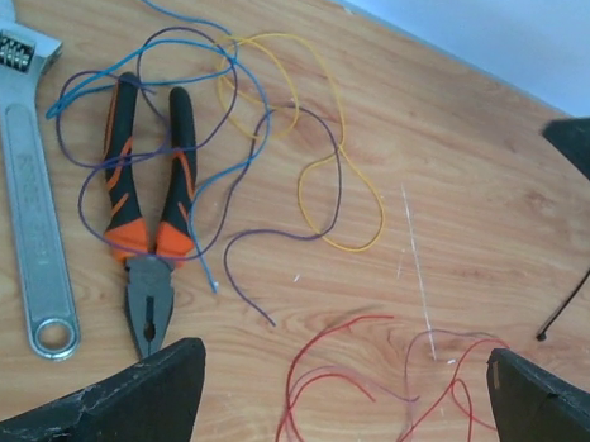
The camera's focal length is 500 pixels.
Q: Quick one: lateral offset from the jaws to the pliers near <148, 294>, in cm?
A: 12.6 centimeters to the left.
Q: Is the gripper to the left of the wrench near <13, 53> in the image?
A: No.
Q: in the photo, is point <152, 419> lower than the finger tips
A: Yes.
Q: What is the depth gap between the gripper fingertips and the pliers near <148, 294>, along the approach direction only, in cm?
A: 11.3 centimeters.
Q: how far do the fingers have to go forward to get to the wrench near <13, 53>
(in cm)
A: 22.4 centimeters.
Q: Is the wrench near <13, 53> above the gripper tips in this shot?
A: Yes.
